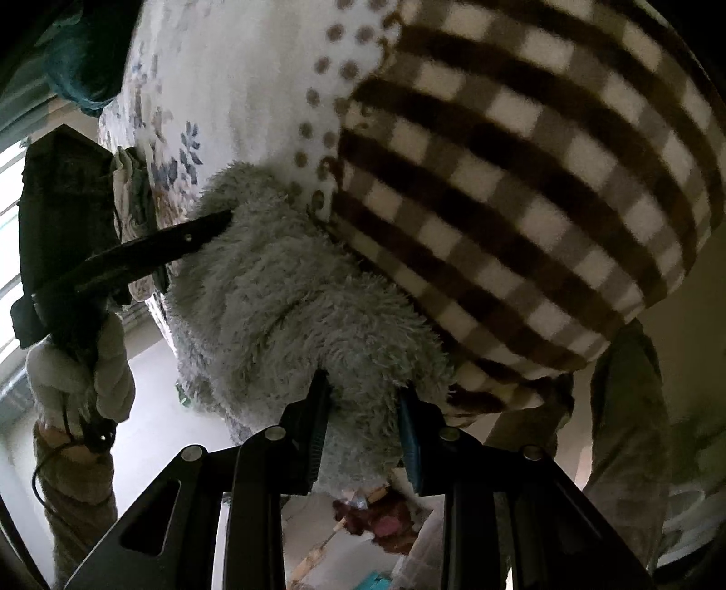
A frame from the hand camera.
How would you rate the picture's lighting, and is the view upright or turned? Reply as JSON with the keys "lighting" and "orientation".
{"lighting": "dim", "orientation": "turned sideways"}
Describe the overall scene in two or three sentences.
A dark gripper reaches toward a fluffy grey item lying on patterned fabric, next to a brown and cream checked cloth item. A gloved hand holds another dark gripper device on the left, and part of a person's legs can be seen on the right. The view is turned sideways, with assorted clutter near the bottom edge.
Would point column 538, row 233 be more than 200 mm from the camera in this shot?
No
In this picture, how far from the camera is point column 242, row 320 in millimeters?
131
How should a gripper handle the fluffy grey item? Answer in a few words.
Pinch gently and lift slowly.
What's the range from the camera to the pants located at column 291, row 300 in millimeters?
130
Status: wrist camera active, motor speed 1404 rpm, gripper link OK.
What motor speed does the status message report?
The reported motor speed is 1404 rpm.
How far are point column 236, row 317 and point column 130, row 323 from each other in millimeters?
2574
